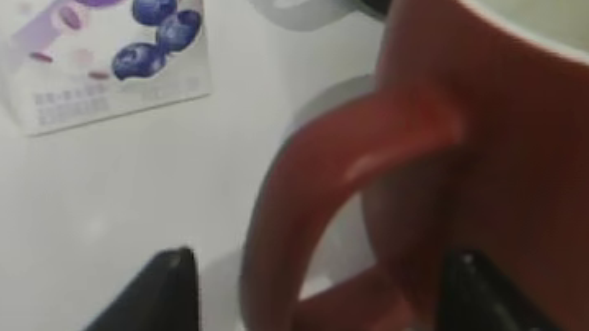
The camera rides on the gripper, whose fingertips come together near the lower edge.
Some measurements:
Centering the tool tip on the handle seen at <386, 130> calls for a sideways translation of 0.01 meters to the right.
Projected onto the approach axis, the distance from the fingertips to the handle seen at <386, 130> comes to 0.02 meters.
